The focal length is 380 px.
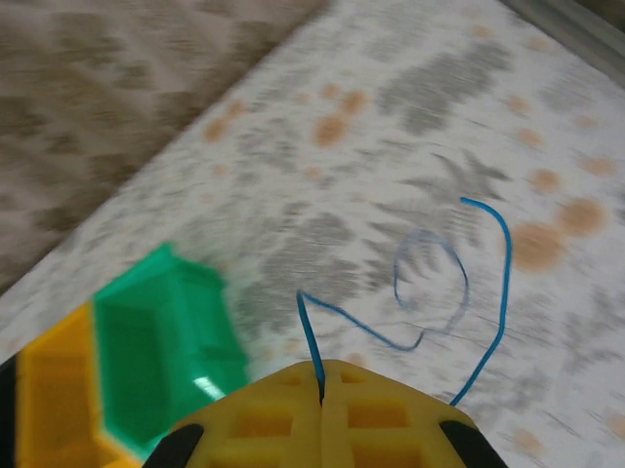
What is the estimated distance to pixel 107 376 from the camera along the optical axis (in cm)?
36.2

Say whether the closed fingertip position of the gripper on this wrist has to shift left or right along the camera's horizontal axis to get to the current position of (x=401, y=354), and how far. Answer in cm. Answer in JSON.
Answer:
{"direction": "right", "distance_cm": 7.1}

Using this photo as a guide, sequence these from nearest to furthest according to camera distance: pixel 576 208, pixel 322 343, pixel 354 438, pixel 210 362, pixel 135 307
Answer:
pixel 354 438
pixel 576 208
pixel 210 362
pixel 322 343
pixel 135 307

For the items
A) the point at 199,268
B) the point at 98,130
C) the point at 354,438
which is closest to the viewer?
the point at 354,438

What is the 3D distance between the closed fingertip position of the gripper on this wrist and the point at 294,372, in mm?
12

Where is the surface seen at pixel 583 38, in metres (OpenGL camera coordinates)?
(0.237, 0.173, -0.334)

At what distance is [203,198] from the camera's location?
49.0 cm

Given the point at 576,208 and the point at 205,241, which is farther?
the point at 205,241

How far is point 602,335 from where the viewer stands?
0.26 m

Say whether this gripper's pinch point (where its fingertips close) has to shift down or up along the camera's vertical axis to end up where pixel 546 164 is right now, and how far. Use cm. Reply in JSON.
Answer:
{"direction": "up", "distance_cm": 9.3}

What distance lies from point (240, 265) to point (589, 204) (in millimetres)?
330

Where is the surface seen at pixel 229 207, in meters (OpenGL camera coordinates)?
(-0.104, 0.032, -0.463)

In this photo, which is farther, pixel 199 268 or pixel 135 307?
pixel 135 307

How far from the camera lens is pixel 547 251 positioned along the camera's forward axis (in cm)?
29.2

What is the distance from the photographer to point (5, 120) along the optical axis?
1.510 feet

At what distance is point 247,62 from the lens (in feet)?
1.72

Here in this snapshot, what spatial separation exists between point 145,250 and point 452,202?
394 millimetres

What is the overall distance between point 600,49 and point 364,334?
321mm

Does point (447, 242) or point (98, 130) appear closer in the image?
point (447, 242)

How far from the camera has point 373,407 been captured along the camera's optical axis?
73 mm

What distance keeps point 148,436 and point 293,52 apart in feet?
1.55

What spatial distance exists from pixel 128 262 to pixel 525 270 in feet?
1.57

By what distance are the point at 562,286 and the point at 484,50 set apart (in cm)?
23.7

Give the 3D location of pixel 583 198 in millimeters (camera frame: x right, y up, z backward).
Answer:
(207, 27, -291)

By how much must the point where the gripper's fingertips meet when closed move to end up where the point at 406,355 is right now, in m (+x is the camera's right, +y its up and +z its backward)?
(0.075, -0.066, -0.223)

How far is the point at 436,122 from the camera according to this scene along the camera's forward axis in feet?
1.21

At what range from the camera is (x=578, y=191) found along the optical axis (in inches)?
11.60
